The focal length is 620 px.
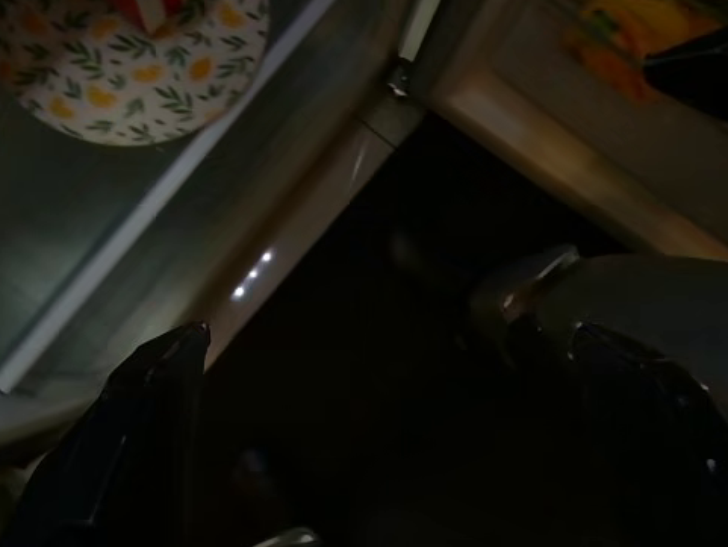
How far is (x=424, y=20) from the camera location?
1.922 ft

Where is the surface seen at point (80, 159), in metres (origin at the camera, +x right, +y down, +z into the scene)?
(-0.177, -0.071, 0.383)

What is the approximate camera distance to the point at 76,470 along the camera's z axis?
6.9cm

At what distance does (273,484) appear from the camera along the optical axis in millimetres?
647

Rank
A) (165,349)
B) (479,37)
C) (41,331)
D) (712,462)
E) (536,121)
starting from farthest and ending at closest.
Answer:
(536,121) > (479,37) > (41,331) > (165,349) > (712,462)

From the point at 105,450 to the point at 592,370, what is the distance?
0.075m

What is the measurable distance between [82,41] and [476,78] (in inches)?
14.41

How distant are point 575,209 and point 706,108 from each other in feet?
1.786

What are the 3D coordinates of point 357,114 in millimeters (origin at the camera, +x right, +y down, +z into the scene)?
(-7, -183, 708)

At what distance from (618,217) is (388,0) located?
0.326 metres

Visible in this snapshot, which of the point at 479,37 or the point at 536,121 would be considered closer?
the point at 479,37

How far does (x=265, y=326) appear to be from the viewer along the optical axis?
684mm

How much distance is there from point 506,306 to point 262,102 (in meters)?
0.234

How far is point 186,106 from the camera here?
1.267ft

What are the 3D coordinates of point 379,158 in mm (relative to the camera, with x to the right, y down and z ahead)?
(17, -134, 715)

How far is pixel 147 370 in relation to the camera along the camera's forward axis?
0.084m

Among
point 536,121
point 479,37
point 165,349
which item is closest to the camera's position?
point 165,349

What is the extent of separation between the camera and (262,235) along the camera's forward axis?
67.8 centimetres

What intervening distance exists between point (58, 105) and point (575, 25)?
1.131 feet

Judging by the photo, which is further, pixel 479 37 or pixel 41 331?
pixel 479 37

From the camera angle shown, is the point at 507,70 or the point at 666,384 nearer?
the point at 666,384

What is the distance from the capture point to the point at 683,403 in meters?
0.081

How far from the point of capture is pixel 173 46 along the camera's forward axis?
39.1 centimetres
